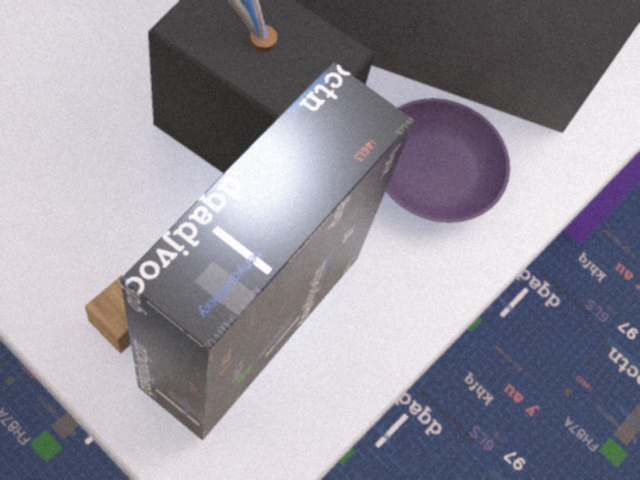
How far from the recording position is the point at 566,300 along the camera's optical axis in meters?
1.734

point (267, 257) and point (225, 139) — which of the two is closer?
point (267, 257)

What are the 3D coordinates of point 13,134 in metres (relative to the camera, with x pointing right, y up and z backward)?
(-0.229, 0.079, -0.720)

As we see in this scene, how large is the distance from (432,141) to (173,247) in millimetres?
329

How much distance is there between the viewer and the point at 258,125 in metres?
0.636

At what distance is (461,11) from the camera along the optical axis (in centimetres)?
69.7

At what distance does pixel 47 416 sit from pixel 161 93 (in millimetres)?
985

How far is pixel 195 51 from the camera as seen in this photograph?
0.625 metres

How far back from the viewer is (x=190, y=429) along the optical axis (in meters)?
0.643

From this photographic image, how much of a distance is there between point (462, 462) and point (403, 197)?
0.962m

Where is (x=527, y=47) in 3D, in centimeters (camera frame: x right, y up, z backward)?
(15.2, 14.1, -70.7)

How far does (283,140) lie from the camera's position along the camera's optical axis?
1.700 ft

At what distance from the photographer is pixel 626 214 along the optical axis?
71.82 inches

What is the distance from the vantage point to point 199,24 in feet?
2.081

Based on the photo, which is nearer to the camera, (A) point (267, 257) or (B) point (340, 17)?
(A) point (267, 257)

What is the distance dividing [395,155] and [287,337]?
0.570ft

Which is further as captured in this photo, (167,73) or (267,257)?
(167,73)

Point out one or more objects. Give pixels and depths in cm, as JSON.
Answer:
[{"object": "bowl", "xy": [449, 163], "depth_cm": 75.3}]
